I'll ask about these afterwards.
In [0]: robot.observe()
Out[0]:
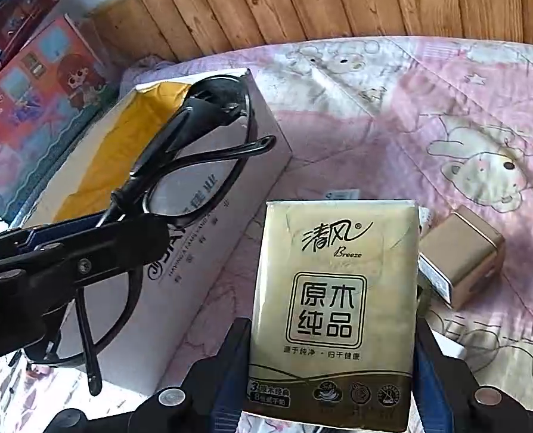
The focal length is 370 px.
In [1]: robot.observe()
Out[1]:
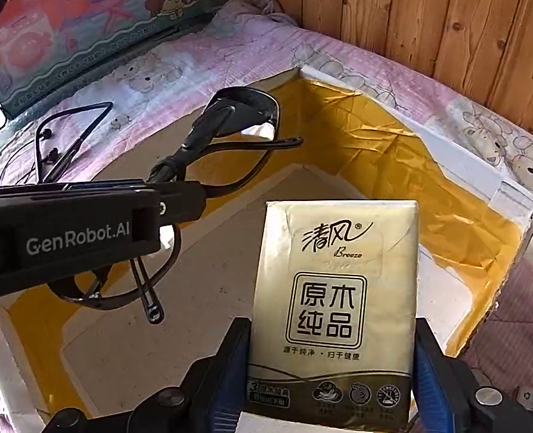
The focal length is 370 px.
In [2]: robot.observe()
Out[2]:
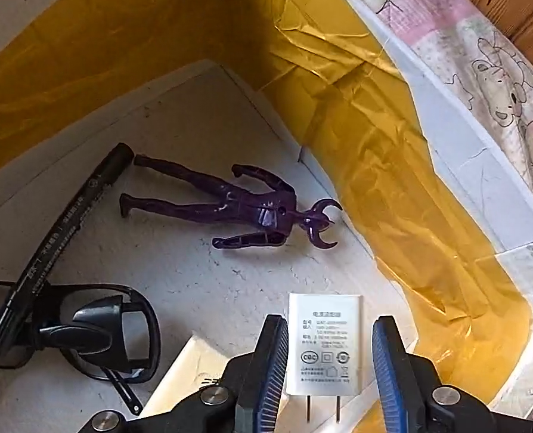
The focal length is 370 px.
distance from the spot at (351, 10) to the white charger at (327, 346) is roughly 11.0cm
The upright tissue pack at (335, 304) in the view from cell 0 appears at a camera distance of 10.6cm.
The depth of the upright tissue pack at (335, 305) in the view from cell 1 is 10.5cm.
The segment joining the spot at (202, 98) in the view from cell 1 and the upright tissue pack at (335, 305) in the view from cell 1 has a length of 43.5cm.
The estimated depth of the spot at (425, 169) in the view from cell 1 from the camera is 24.8cm.
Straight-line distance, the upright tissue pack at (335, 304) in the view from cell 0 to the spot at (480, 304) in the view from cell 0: 18.3cm.
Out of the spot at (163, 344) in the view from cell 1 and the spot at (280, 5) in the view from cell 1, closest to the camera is the spot at (163, 344) in the view from cell 1.
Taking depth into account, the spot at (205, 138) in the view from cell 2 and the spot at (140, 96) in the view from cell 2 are 5.2cm apart.
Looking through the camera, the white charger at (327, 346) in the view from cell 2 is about 10.7cm away.
